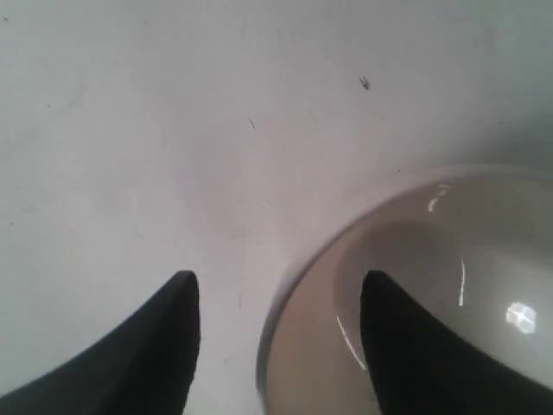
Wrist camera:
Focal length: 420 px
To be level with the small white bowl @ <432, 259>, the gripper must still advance 1.6 inches.
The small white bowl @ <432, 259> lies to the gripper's right.
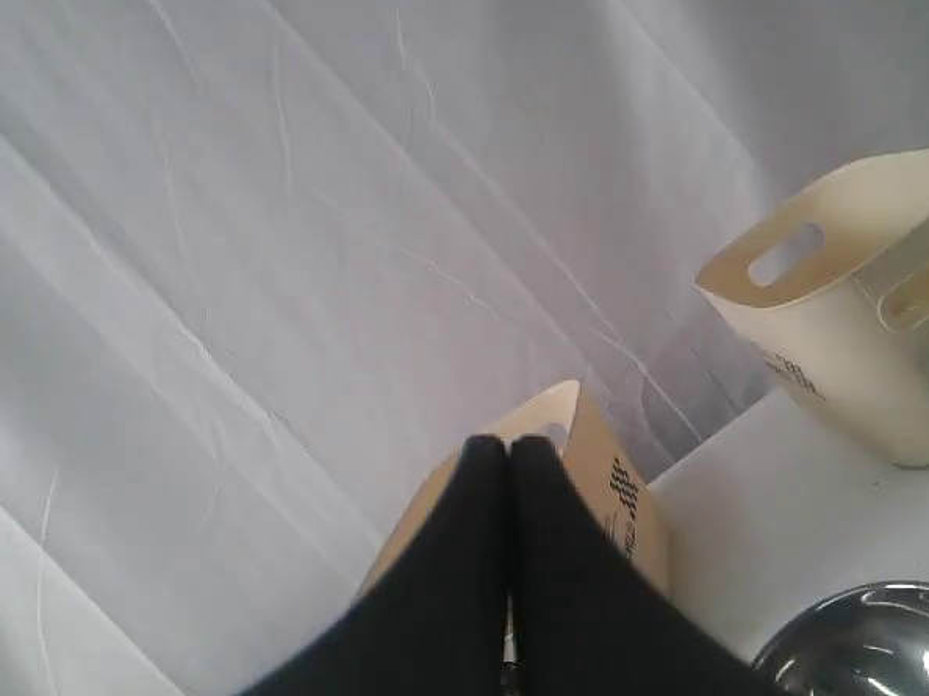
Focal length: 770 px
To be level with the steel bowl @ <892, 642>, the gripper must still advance 6.2 inches.
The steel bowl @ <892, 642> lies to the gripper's right.
